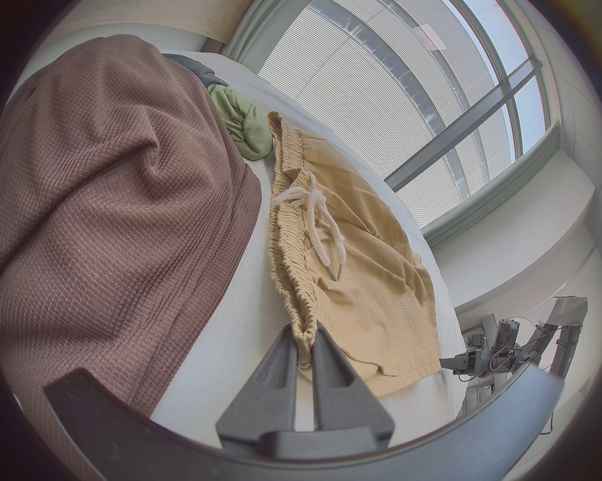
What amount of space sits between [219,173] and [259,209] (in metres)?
0.05

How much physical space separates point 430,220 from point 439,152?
0.81m

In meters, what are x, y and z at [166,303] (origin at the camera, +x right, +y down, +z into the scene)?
(-0.064, 0.030, 0.061)

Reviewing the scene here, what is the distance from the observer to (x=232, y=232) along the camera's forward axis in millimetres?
112

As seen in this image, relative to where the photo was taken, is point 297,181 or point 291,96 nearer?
point 297,181

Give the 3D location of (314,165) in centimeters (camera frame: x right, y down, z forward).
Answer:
(1.8, -9.9, 20.1)

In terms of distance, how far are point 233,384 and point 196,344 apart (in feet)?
0.10

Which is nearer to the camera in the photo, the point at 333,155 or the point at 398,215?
the point at 333,155

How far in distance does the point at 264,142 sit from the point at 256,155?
2.1 centimetres

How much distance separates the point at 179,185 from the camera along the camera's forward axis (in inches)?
3.13

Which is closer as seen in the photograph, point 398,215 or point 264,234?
point 264,234

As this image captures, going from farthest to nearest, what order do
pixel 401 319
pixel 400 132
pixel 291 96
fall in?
pixel 400 132, pixel 291 96, pixel 401 319

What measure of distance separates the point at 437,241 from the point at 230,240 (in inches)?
85.23

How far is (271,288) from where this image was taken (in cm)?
11.7

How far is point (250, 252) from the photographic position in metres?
0.12

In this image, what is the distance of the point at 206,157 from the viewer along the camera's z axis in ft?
0.33

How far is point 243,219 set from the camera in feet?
0.41

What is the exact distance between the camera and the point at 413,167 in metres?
1.13

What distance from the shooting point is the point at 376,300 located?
0.639 feet

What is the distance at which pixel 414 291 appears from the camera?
0.923ft

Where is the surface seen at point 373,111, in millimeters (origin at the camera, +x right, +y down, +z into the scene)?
(520, -925, 905)

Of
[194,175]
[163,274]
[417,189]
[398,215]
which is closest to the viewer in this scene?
[163,274]

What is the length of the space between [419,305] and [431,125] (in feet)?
4.93
